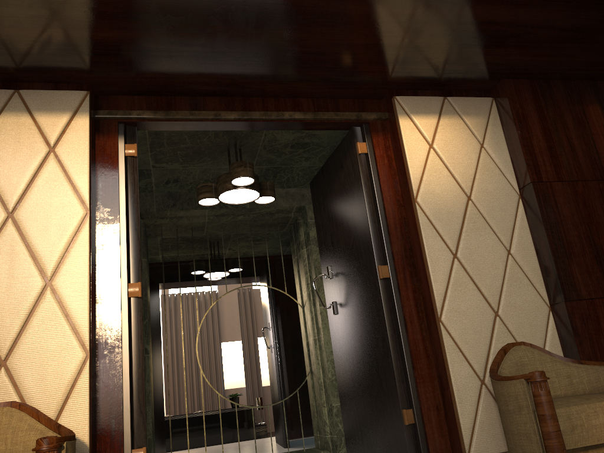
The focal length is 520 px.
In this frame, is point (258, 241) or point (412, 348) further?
point (258, 241)

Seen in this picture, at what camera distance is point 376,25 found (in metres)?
2.28

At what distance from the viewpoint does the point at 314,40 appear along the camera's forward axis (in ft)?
7.63

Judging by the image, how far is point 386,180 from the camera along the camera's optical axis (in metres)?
2.72

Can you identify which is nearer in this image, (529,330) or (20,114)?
(20,114)

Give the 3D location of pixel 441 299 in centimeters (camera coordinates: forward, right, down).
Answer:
(242, 65, 34)

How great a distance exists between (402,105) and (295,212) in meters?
1.72

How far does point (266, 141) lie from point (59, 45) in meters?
1.47

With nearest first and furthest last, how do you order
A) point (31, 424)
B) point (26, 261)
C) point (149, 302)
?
1. point (31, 424)
2. point (26, 261)
3. point (149, 302)

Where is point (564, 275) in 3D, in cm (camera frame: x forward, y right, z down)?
(250, 125, 23)

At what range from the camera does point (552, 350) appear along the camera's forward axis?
8.06ft

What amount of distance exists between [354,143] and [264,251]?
1751mm

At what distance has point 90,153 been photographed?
2.31 metres

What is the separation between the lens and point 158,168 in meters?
3.58

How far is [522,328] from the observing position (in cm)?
246

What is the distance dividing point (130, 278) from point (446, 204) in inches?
60.6

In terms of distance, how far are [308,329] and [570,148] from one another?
2.27m

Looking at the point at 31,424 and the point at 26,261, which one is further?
the point at 26,261

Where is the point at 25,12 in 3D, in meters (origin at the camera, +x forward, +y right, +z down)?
(1.96, -1.04, -0.80)

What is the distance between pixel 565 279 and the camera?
249 centimetres

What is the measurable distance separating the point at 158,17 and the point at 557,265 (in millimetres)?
2104

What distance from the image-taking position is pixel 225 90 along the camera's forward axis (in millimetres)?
2609

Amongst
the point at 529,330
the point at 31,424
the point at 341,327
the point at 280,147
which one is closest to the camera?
the point at 31,424
